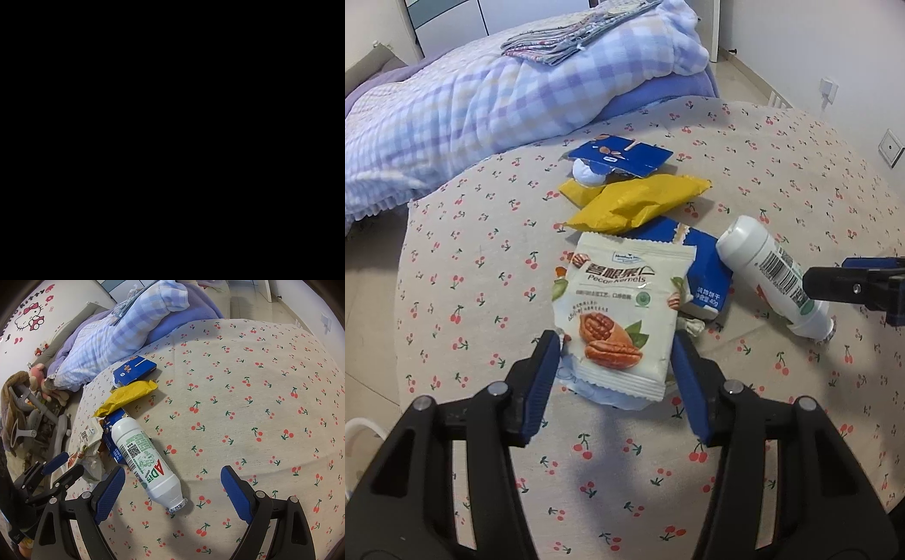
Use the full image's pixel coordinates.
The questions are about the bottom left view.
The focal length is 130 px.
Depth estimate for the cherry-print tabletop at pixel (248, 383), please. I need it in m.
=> 0.157
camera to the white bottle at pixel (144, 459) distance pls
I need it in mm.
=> 128
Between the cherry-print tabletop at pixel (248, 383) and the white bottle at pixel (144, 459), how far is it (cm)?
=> 16.6
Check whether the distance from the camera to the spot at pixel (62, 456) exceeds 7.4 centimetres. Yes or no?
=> yes
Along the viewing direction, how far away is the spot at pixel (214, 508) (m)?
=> 0.125
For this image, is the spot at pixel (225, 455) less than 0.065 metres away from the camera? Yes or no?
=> no
